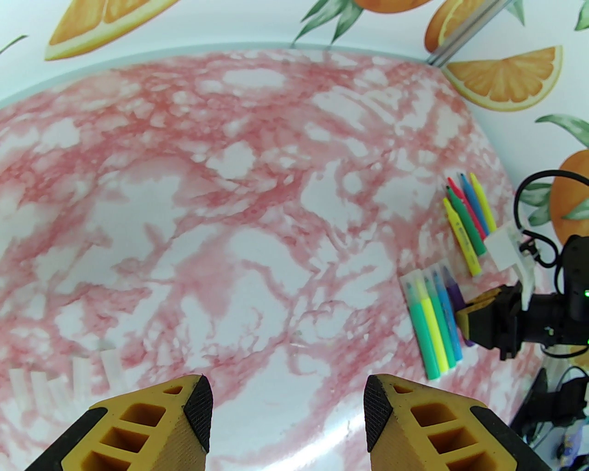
1. In which lateral direction, left or right, does the teal-green plastic marker at (467, 221) sit relative to the gripper?
I'd say right.
2. If the hand keeps moving straight where it points, how far until the fingertips are level with the teal-green plastic marker at (467, 221)?
29.3 cm along the approach axis.
